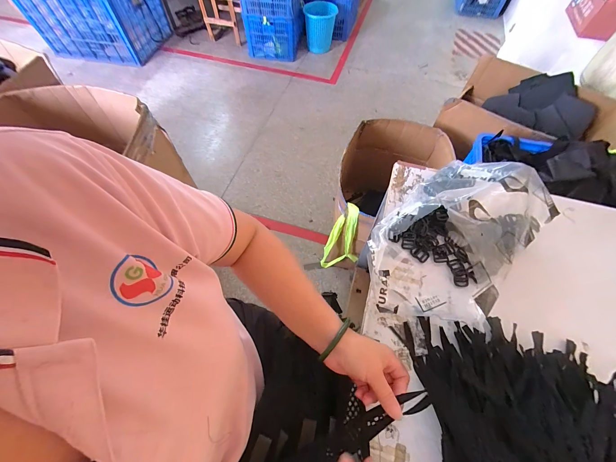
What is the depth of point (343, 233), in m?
1.004
